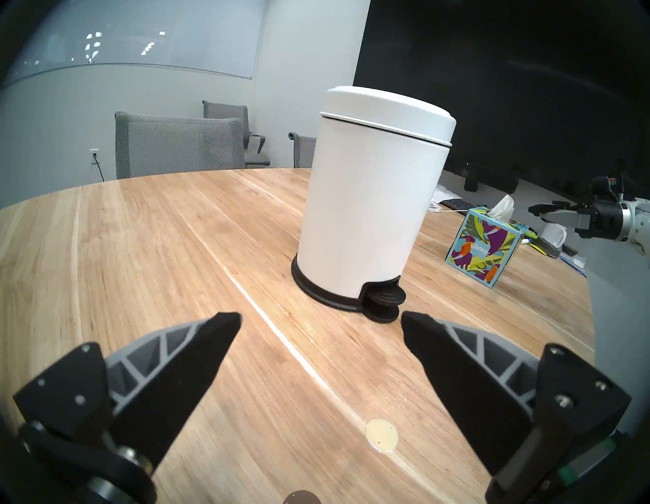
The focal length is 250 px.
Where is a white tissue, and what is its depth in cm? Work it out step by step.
Position in the image: (502, 212)
Opposite edges: (495, 219), (513, 201)
Apparent size = √((513 - 495)² + (219 - 201)²) = 25 px
Physical size ≈ 4.8 cm
Distance = focal length · physical size / apparent size = 250 · 4.8 / 25 = 48.0 cm
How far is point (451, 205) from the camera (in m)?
1.024
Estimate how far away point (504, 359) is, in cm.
6.7
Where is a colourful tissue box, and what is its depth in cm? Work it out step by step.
Position in the image: (484, 245)
Opposite edges: (460, 228), (509, 257)
Apparent size = √((509 - 460)² + (257 - 228)²) = 57 px
Physical size ≈ 11.2 cm
Distance = focal length · physical size / apparent size = 250 · 11.2 / 57 = 49.1 cm
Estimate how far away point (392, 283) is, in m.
0.351
